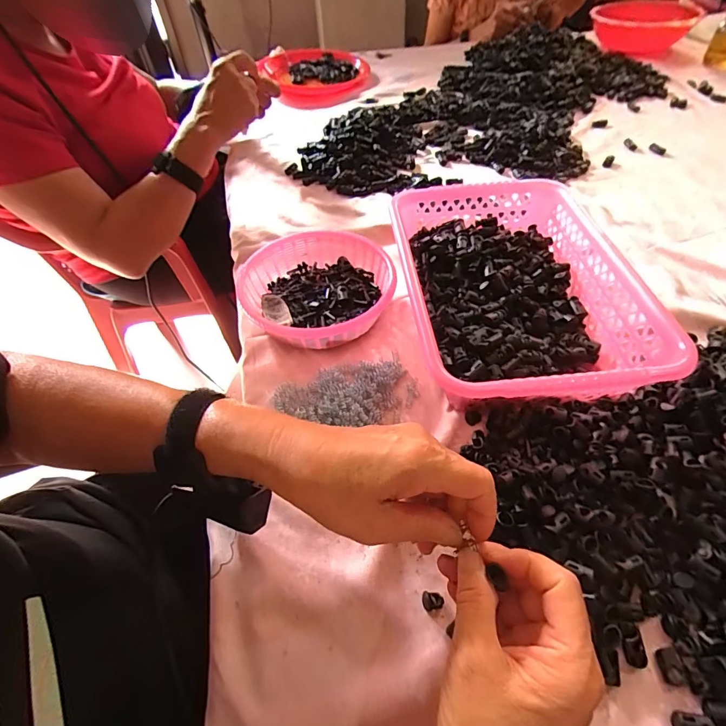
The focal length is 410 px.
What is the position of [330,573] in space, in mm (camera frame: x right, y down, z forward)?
(-24, 156, 304)

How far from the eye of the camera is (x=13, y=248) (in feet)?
6.778

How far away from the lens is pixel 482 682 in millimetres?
197

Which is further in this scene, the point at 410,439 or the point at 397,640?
the point at 397,640

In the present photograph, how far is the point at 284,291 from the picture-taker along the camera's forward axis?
1.593 feet

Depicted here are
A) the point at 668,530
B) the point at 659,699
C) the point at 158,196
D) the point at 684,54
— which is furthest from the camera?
the point at 684,54

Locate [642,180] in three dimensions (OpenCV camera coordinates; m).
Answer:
(0.434, -0.283, 0.636)

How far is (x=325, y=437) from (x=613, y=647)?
0.740ft

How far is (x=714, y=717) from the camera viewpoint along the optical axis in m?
0.242

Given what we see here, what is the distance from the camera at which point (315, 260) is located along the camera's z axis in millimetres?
517

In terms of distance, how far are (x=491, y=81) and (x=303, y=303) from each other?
2.383ft

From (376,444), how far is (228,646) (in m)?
0.187

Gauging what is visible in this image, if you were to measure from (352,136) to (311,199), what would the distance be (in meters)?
0.137

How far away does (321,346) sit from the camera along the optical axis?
1.409 feet

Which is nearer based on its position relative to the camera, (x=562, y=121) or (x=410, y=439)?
(x=410, y=439)

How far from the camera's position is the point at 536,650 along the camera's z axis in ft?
0.677

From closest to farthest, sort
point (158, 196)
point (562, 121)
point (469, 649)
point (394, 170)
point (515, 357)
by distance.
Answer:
point (469, 649)
point (515, 357)
point (158, 196)
point (394, 170)
point (562, 121)

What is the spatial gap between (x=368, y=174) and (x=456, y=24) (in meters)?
0.962

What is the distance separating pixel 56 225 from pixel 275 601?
542 mm

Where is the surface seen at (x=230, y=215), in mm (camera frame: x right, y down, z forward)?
(-223, -248, 688)

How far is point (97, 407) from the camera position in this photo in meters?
0.262

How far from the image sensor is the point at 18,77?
0.490 m

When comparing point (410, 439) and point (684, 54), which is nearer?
point (410, 439)
